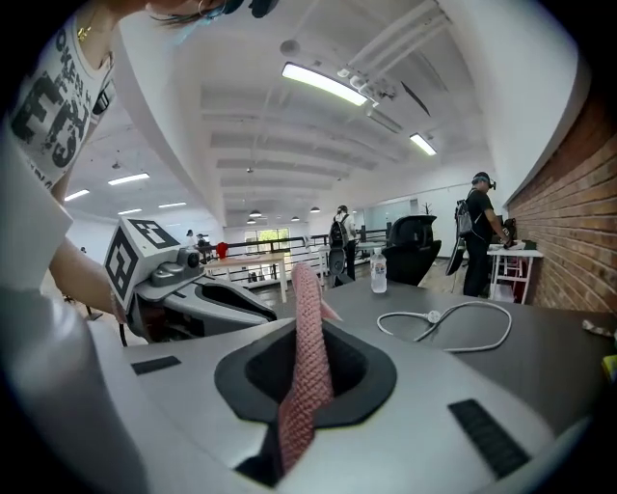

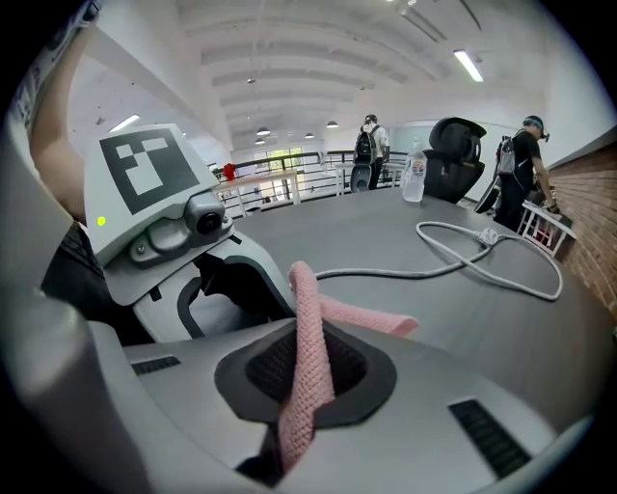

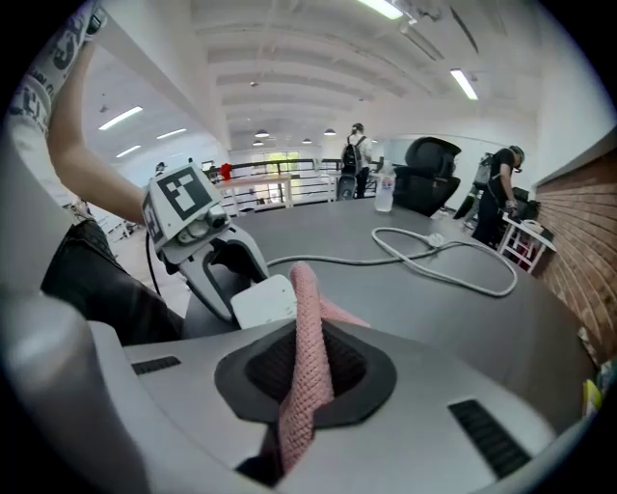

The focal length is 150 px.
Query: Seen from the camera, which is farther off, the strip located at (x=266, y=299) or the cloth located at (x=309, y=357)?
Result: the strip
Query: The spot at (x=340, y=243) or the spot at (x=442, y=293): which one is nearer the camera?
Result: the spot at (x=442, y=293)
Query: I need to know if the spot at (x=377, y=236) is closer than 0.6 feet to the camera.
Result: no
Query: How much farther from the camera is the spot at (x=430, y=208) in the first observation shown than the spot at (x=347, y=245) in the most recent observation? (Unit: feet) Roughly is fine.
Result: 11 feet
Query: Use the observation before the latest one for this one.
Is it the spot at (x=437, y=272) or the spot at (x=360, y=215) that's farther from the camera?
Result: the spot at (x=360, y=215)
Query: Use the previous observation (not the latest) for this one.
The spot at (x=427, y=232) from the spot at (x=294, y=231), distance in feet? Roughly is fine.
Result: about 1 foot
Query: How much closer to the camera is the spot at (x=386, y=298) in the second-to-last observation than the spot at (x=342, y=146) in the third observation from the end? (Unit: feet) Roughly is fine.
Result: 11 feet
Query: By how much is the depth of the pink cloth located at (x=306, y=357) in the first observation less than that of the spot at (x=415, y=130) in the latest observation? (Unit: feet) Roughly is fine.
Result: 11 feet
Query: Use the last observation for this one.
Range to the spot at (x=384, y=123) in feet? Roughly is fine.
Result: about 12 feet
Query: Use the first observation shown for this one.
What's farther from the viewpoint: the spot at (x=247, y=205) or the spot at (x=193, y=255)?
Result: the spot at (x=247, y=205)
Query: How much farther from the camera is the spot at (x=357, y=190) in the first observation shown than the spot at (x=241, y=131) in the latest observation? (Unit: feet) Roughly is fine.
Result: 5 feet
